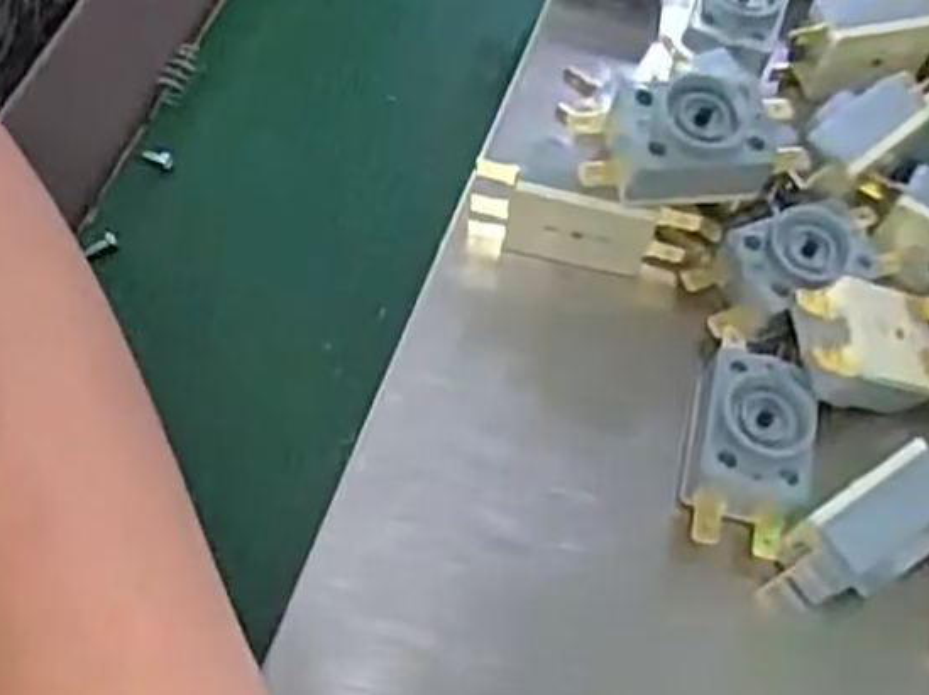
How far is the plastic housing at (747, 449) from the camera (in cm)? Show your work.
Opposite edges: (743, 343), (708, 545)
Physical size ≈ 5.0 cm
Size in pixels = √((743 − 708)² + (545 − 343)²) = 205 px
Focal length ≈ 1160 px
Distance from the camera = focal length × physical size ÷ size in pixels = 1160 × 5.0 ÷ 205 = 28.3 cm
